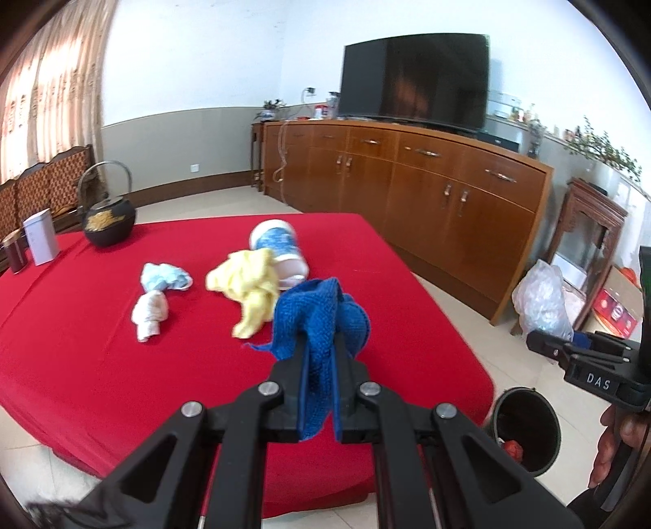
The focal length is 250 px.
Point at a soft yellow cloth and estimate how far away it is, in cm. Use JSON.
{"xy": [247, 278], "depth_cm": 25.7}
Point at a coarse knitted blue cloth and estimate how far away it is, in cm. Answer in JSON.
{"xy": [315, 307], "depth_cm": 12.0}
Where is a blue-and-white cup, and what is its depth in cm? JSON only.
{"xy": [274, 234], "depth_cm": 33.8}
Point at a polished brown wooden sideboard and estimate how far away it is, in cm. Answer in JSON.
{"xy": [457, 204], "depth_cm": 99.0}
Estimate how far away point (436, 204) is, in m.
1.08
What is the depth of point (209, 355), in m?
0.23
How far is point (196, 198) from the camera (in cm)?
233.2
